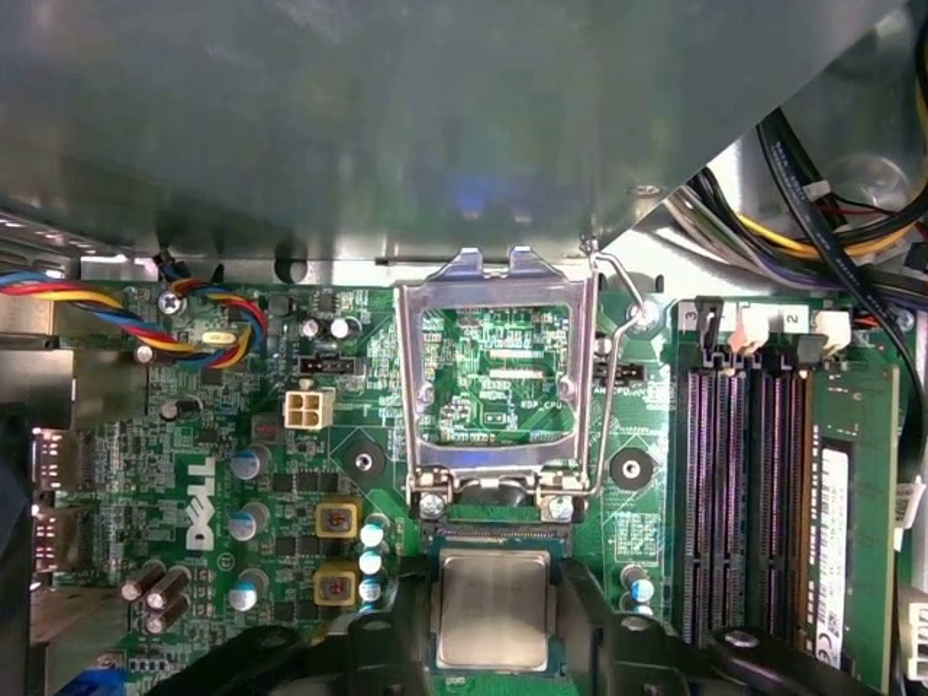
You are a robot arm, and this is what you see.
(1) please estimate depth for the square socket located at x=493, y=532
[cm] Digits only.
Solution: 15.5
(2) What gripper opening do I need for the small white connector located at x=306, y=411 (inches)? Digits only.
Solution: 0.5
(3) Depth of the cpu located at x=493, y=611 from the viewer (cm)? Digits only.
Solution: 15.1
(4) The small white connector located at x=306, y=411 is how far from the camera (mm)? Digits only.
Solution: 149
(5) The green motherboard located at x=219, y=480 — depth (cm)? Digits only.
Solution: 16.0
